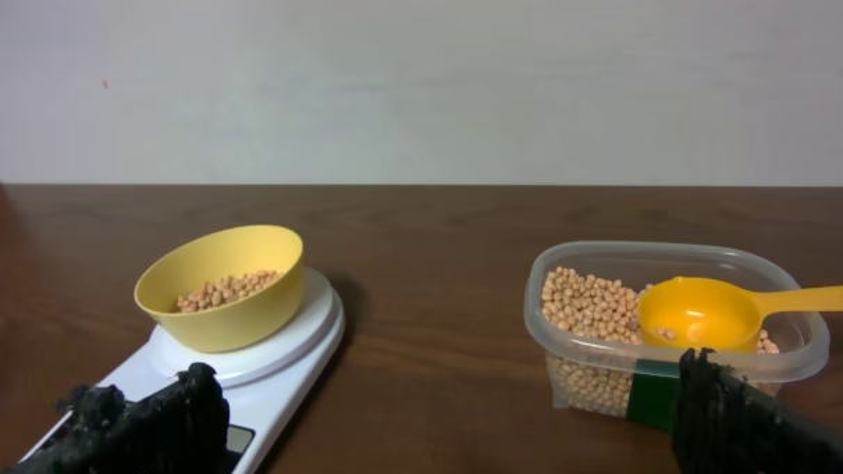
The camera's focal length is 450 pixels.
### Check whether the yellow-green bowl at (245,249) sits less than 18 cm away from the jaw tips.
no

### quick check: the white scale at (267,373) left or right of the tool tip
left

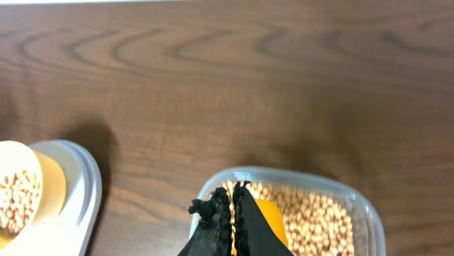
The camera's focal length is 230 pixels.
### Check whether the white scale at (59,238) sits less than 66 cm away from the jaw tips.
yes

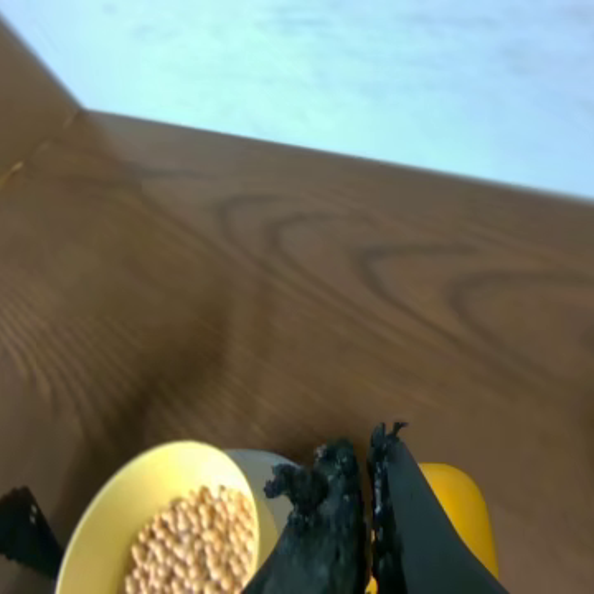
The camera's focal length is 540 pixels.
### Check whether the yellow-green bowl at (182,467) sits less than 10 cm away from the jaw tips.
no

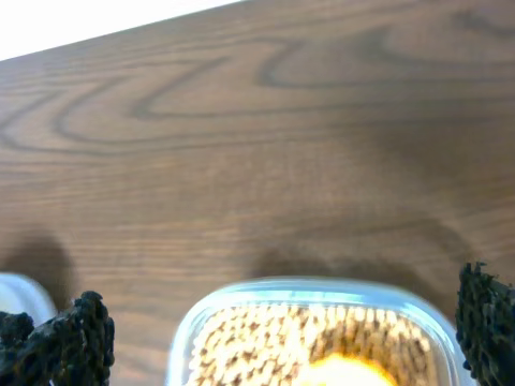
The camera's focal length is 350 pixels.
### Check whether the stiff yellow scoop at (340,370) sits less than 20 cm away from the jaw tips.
yes

